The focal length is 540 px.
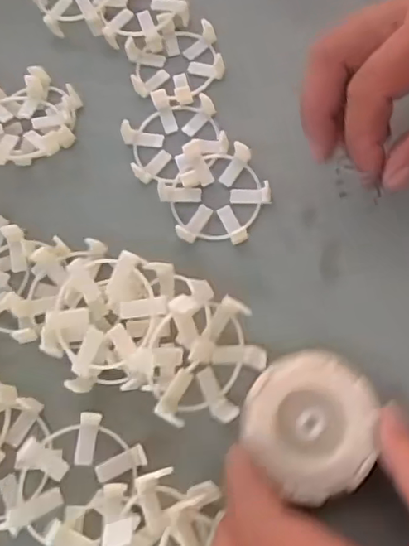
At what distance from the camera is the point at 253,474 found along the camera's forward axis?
23.0cm

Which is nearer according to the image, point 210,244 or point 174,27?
point 210,244

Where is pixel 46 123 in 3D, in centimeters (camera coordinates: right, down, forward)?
(-9.3, -9.0, 32.5)

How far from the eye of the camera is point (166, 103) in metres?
0.324

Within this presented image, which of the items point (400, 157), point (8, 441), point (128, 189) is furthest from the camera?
point (128, 189)

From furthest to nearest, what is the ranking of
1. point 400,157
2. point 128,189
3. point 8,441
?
point 128,189, point 8,441, point 400,157

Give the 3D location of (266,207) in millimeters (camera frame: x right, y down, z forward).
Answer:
(35, -37, 301)

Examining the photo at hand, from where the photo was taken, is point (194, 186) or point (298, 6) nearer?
point (194, 186)

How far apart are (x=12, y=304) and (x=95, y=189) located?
78mm

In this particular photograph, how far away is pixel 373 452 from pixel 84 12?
0.301 m

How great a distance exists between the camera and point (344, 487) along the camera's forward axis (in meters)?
0.240

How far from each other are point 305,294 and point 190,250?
0.216 feet

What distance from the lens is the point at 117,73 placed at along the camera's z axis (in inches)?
13.29

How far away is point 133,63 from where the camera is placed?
338 millimetres

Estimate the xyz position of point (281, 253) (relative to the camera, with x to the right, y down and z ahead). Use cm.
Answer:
(4.2, -1.1, 29.0)

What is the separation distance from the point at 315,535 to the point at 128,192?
199mm

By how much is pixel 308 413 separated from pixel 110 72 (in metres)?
0.235

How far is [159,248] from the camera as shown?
301 millimetres

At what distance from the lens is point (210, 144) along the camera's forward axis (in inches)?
12.33

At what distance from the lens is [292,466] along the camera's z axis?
247 millimetres

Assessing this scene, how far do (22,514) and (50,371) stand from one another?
0.066 metres

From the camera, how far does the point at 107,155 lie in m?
0.324

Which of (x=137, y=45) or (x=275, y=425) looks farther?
(x=137, y=45)
